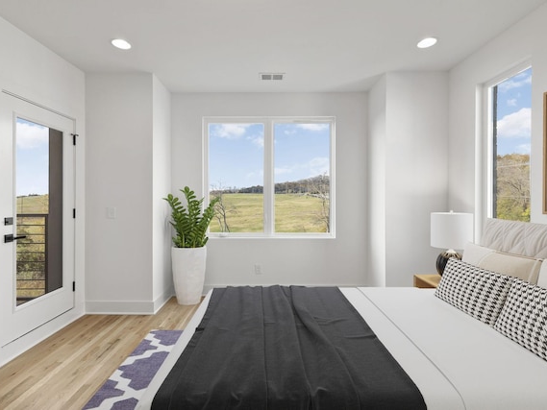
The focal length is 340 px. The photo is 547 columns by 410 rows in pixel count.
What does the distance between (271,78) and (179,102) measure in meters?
1.32

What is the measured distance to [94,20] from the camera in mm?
2623

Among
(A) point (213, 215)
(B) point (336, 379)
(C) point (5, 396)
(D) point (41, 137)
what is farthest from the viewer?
(A) point (213, 215)

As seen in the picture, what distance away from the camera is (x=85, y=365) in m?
2.56

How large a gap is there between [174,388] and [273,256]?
3.29m

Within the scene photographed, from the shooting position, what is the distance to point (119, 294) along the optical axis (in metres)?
3.73

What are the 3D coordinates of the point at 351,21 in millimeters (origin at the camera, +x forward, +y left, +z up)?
(2692, -607, 1436)

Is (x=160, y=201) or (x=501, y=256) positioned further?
(x=160, y=201)

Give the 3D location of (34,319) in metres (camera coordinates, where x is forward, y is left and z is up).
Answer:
(2.94, 2.10, -1.00)

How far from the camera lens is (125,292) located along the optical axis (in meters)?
3.73

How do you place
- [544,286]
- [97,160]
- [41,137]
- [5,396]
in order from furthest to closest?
[97,160], [41,137], [5,396], [544,286]

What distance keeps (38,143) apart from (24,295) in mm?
1332

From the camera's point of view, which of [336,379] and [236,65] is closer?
[336,379]

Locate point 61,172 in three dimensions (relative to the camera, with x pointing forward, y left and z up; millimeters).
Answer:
(3345, 2117, 325)

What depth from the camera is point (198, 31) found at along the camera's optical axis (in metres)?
2.81

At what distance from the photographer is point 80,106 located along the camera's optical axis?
361 cm

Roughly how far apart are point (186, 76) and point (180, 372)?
3296mm

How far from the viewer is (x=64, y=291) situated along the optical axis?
340 cm

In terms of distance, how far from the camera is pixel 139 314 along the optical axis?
3.71 m

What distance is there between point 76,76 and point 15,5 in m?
1.18

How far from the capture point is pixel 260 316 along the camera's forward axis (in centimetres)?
196

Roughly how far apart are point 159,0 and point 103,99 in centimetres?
174
